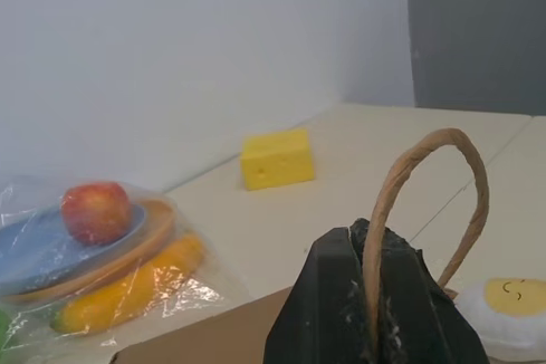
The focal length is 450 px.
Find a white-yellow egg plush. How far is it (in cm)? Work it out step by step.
Pixel: (525, 319)
Endpoints: (532, 279), (532, 361)
Span in pixels = 361 − 279 = 82 px
Physical span ≈ 5.3 cm
Distance from the camera = focal length × physical span ÷ span in pixels = 450 × 5.3 ÷ 82 = 29.1 cm
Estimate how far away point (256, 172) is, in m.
0.62
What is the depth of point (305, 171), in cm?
62.0
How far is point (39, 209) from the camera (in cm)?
47.3
